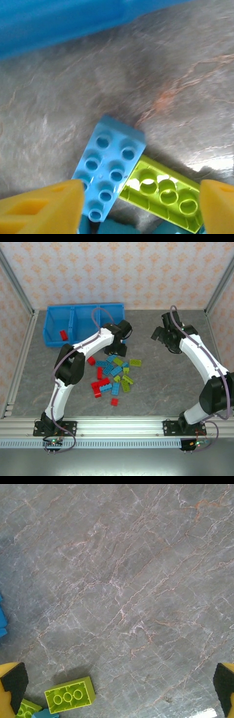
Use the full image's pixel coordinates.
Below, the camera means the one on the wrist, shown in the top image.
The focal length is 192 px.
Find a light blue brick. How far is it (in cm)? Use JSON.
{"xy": [109, 165], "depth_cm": 11.7}
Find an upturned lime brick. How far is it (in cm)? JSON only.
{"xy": [165, 192], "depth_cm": 13.5}
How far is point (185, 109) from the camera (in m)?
0.126
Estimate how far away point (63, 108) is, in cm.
12.7
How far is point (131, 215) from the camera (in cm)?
15.0
